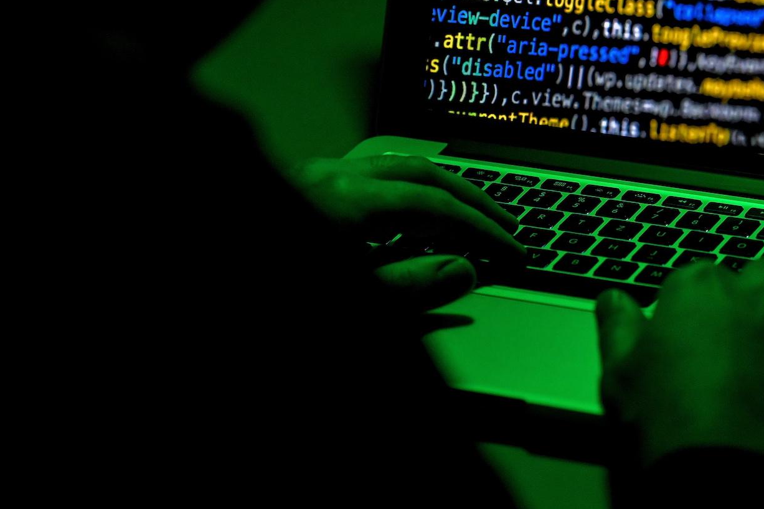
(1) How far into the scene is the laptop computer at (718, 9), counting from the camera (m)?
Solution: 0.768 meters.
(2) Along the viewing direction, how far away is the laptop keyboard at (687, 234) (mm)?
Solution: 717 millimeters.
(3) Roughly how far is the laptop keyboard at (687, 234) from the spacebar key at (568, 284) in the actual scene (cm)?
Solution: 6.4 centimeters.
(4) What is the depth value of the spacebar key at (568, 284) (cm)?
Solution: 68.4 centimeters.
